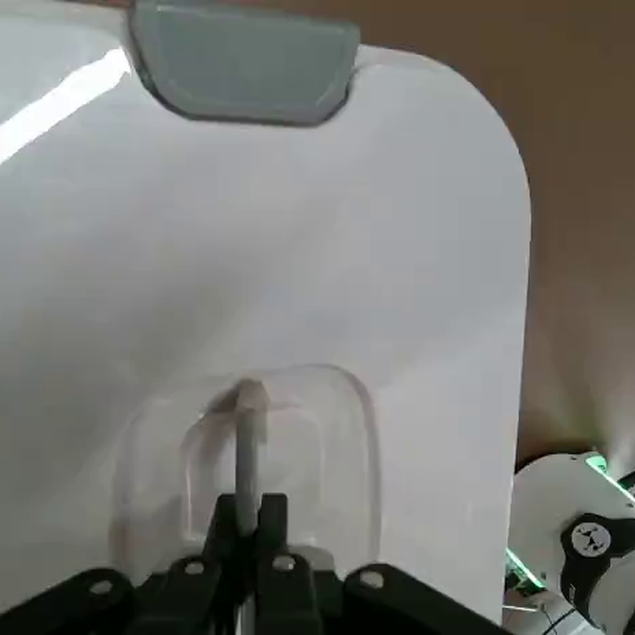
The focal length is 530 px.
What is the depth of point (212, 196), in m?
0.151
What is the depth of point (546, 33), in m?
0.340
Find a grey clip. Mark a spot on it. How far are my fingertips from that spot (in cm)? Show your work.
Where the fingertips would meet: at (256, 516), depth ≈ 15.6 cm
Grey clip: at (223, 62), depth ≈ 14.2 cm
Forward = object depth - fingertip depth = 14.2 - 15.6 = -1.4 cm
Right of the fingertips ≈ -0.8 cm
Down from the fingertips ≈ -12.7 cm
Straight-line distance = √(forward² + right² + down²) = √((-1.4)² + (-0.8)² + (-12.7)²) = 12.8 cm
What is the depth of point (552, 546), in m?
0.581
